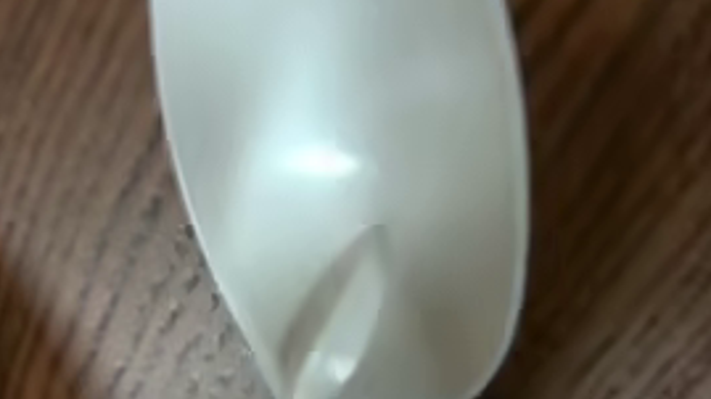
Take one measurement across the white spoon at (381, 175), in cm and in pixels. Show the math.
Physical size ≈ 3.4 cm
Opposite edges: (185, 208), (526, 151)
Size in the image = √((526 - 185)² + (208 - 151)²) = 346 px
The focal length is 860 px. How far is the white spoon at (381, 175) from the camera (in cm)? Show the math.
Depth = focal length × physical size / size in the image = 860 × 3.4 / 346 = 8.5 cm
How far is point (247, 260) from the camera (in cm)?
8.6
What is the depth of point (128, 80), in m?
0.087
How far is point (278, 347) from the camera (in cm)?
8.8
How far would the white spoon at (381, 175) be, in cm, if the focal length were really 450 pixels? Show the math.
Depth = focal length × physical size / size in the image = 450 × 3.4 / 346 = 4.4 cm
